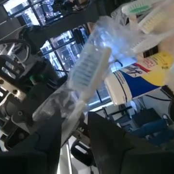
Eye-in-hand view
Estimate how far from the lens the point at <32, 37> is. Roughly is fine. Tell me briefly.
Somewhere near 500 mm.
Distance between the point at <63, 55> and the point at <109, 9> please
Roughly is fine. Tell me briefly.
About 4128 mm.
Is the separation between the point at <40, 92> and the camera under 100 mm? (Y/N)
N
